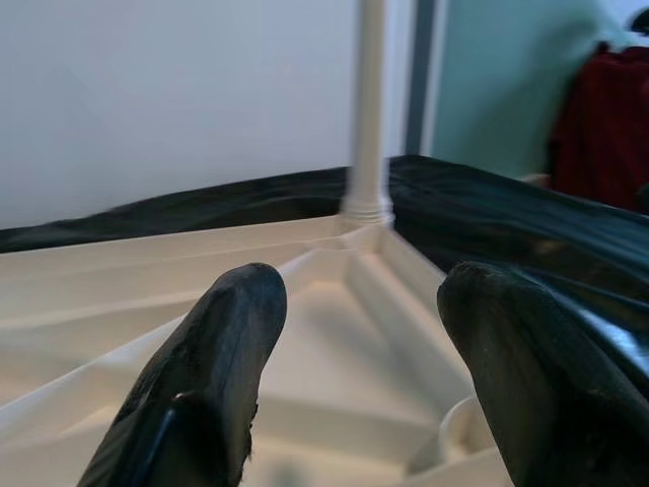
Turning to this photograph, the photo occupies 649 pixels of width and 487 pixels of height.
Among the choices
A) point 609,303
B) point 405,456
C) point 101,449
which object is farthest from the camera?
point 609,303

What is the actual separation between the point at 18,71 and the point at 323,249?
0.378 m

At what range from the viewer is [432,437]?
0.612 feet

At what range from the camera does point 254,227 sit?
0.374 metres

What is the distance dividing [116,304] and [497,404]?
0.932 ft

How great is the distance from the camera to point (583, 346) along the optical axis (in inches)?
2.44

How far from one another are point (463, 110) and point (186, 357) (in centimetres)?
88.8

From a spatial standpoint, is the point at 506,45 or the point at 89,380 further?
the point at 506,45

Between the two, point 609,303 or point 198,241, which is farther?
point 198,241

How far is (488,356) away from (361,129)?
31.4cm

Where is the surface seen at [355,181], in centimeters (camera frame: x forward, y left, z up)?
(38.8, -2.5, 5.9)

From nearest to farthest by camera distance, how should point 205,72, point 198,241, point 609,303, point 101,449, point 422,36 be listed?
point 101,449, point 609,303, point 198,241, point 205,72, point 422,36

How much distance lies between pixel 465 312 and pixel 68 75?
1.716 ft

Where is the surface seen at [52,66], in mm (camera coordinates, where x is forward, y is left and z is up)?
(443, 300, 192)

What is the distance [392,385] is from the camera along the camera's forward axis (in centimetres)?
23.1

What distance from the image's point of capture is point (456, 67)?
0.813 meters

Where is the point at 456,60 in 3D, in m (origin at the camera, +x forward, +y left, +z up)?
(0.808, -0.252, 0.361)

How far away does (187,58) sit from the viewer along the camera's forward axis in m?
0.515

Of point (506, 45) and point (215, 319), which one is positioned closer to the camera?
point (215, 319)

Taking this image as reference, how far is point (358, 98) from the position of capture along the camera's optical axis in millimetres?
363

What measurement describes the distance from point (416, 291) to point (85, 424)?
218 millimetres

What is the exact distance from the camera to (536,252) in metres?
0.374

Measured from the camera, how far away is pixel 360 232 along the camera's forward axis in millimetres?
366
